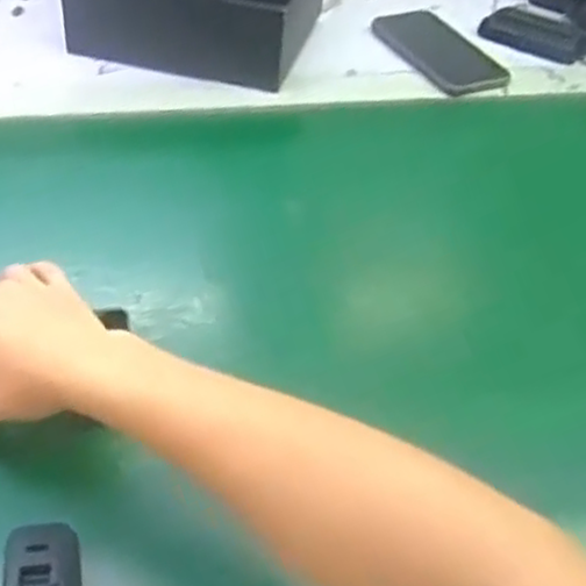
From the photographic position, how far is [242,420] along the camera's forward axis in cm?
38.7

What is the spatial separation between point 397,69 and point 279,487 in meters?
0.626

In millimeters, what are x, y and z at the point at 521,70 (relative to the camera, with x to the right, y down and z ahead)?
(226, -223, 884)

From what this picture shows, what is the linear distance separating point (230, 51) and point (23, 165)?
0.774 ft

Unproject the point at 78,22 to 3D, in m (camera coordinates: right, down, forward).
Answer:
(-0.218, -0.274, 0.835)

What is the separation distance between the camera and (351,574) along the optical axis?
1.146 ft

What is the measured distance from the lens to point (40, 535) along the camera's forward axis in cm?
44.6

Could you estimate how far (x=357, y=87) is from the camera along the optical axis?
2.851 feet

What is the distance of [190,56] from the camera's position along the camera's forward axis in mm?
833

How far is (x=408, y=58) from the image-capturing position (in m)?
0.905

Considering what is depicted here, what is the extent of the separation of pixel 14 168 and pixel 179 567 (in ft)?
1.496

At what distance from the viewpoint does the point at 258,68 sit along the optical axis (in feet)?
2.662

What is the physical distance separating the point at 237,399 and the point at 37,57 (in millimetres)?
584

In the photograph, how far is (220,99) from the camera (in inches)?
33.18

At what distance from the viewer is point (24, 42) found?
864 mm

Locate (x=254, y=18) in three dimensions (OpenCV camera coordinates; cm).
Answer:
(-3.8, -25.5, 78.5)

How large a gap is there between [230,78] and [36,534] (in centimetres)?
52.3

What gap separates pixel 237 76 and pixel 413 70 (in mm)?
188
